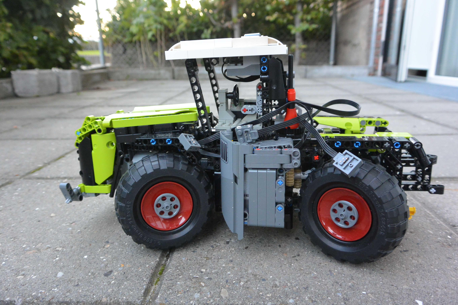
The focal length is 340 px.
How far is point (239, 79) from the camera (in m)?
0.34
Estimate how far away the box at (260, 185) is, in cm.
32.0
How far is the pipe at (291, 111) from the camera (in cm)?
35.4
